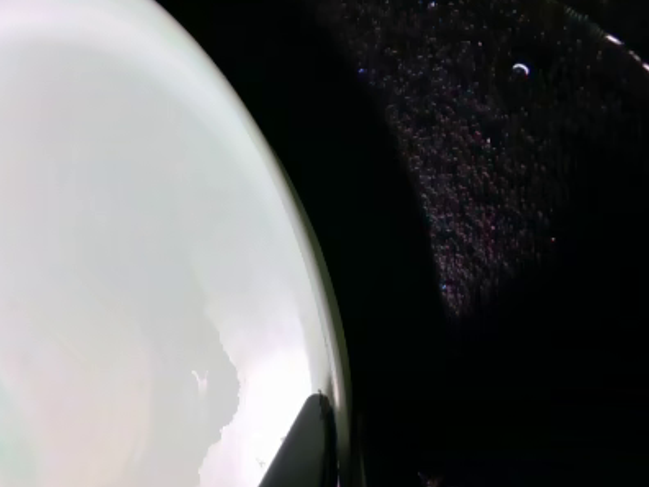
Point 526,113 lies at roughly 8.5 cm from the camera.
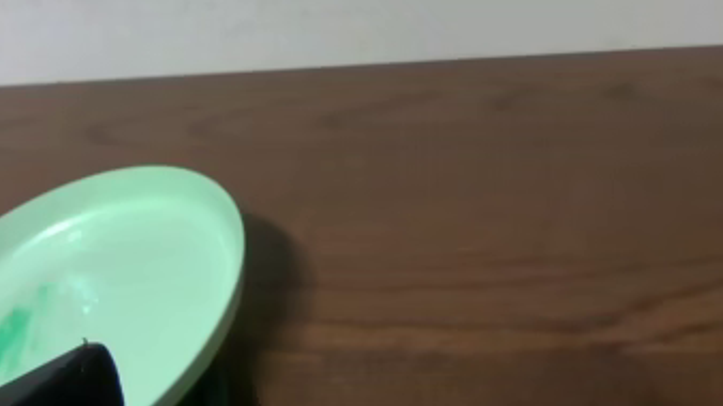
Point 394,150 lies at roughly 49.3 cm from the camera.
